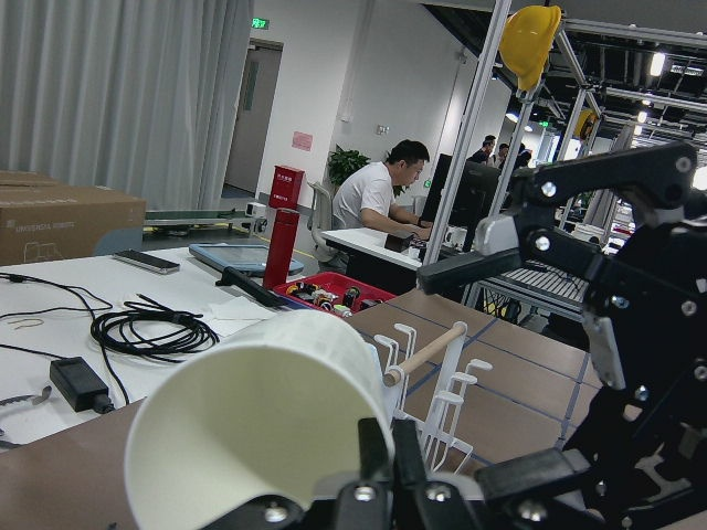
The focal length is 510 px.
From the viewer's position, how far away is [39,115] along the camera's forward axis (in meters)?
3.140

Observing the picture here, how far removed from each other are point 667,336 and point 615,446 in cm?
4.7

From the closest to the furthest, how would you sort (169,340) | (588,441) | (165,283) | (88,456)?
(588,441)
(88,456)
(169,340)
(165,283)

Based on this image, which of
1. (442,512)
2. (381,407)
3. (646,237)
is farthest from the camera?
(646,237)

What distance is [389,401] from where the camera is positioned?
0.515 meters

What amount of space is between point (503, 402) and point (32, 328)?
83.6 centimetres

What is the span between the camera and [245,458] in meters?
0.198

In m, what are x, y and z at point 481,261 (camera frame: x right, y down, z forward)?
(0.043, -0.001, 0.181)

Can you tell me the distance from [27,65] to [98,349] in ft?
9.579

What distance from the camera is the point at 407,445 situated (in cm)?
13.9

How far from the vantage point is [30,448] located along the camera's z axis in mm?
526

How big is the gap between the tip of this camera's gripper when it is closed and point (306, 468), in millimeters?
54

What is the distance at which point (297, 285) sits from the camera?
1.367 m

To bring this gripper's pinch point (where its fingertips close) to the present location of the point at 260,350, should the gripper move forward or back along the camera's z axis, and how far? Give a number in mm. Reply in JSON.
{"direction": "forward", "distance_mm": 50}

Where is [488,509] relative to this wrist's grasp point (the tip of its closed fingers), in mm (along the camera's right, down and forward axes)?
(18, -2, -43)

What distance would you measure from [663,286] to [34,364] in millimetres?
879

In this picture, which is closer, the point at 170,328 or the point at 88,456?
the point at 88,456

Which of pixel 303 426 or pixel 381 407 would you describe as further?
pixel 303 426

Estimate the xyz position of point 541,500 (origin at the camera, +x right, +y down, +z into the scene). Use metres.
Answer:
(0.039, 0.050, 0.107)

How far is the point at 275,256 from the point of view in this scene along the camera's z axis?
1.369m

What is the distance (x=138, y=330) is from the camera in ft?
3.224

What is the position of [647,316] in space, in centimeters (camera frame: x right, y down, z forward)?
(10.5, 1.9, 18.5)

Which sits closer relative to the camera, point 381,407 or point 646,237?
point 381,407

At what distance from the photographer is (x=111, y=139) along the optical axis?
11.893ft

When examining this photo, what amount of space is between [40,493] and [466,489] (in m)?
0.471

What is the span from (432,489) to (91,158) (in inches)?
156.43

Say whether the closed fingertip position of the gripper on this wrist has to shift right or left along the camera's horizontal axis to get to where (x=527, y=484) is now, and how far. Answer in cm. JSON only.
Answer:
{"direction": "right", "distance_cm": 5.4}
